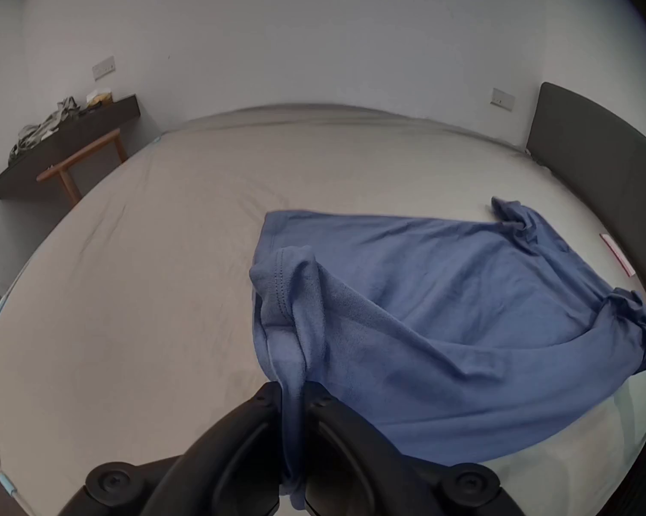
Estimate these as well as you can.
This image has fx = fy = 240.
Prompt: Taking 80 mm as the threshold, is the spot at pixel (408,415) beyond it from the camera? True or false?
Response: true

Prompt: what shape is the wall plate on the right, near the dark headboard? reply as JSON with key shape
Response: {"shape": "rectangle"}

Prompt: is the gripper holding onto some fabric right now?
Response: Yes, the jaws are pinching part of the fabric.

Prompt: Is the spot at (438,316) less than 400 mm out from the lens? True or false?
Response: true

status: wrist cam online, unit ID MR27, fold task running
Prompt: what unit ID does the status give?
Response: The unit ID is MR27.

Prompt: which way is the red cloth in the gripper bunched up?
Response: cloth is blue, not red

